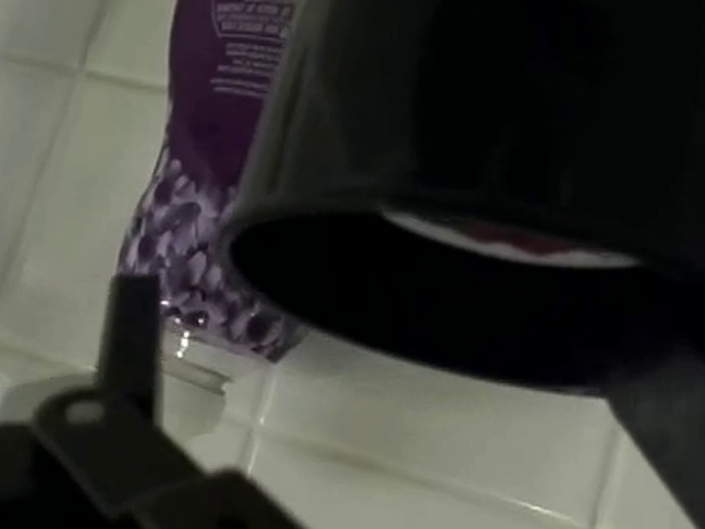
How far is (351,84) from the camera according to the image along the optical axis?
0.14 metres

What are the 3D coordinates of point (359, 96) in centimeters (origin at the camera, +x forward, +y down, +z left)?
(13.5, -2.0, -0.1)

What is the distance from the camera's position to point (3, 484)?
0.11 m

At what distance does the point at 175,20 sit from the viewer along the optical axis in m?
0.37

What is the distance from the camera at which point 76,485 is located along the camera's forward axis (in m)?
0.11

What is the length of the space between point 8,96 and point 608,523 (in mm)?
261

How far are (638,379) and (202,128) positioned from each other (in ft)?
0.67

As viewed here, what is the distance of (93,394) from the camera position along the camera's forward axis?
0.12 m

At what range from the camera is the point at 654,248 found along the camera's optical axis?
124mm

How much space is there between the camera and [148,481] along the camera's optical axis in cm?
10.5

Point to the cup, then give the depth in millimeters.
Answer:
(535,31), 130 millimeters

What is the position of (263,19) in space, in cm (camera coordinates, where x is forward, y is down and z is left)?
(34.5, -7.7, 2.8)

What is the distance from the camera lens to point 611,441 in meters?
0.36
